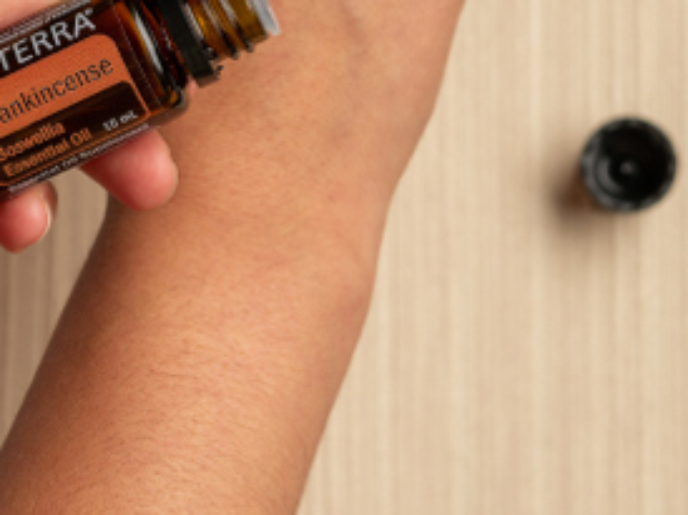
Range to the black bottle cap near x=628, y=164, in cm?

40 cm

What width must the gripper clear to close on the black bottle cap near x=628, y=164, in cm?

2 cm

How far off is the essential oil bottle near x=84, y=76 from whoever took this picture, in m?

0.31 m

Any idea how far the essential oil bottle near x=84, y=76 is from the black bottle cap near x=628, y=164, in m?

0.15 m

